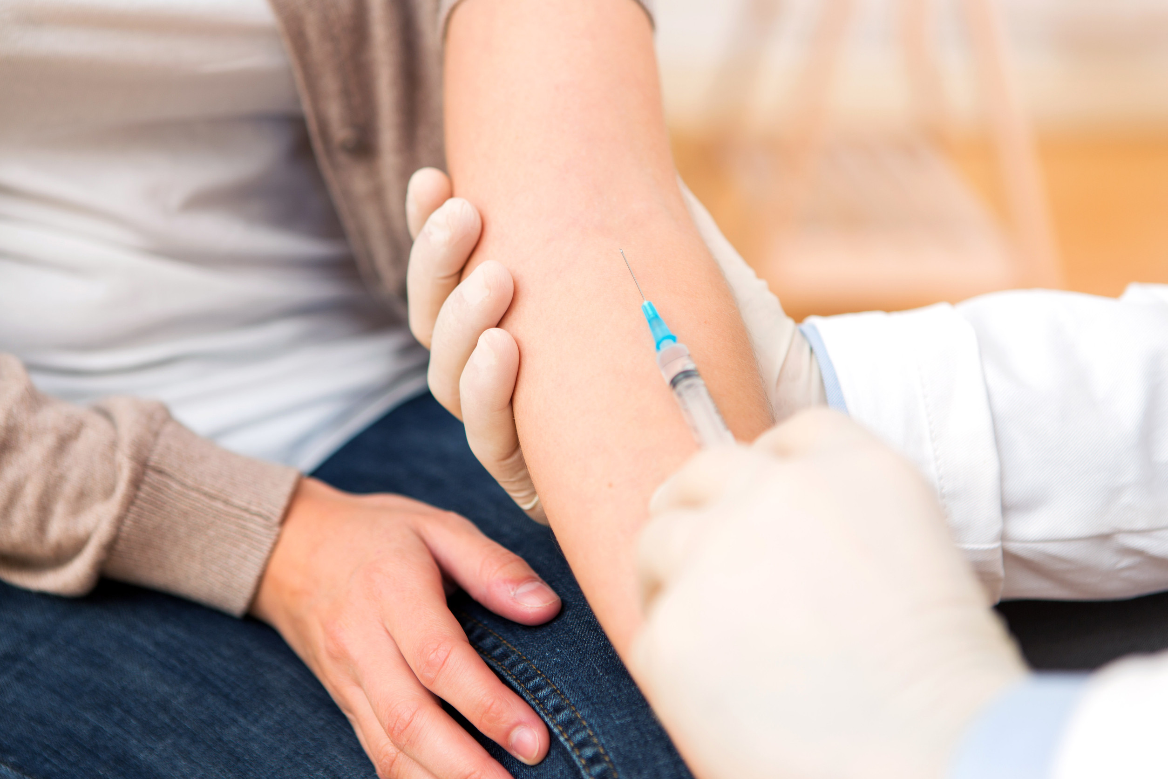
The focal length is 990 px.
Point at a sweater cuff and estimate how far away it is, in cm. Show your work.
Location: (202, 521)
Edges: (144, 586), (256, 460)
Apparent size = sqrt((256 - 144)^2 + (586 - 460)^2) = 169 px
True size ≈ 7.1 cm
Distance from the camera = focal length * true size / apparent size = 990 * 7.1 / 169 = 41.6 cm
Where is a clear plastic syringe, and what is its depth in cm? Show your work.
Location: (683, 377)
Edges: (621, 251), (718, 445)
Apparent size = sqrt((718 - 621)^2 + (445 - 251)^2) = 217 px
True size ≈ 6.9 cm
Distance from the camera = focal length * true size / apparent size = 990 * 6.9 / 217 = 31.5 cm
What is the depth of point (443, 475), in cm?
47.9
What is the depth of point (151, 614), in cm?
42.6
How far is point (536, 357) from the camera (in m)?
0.35
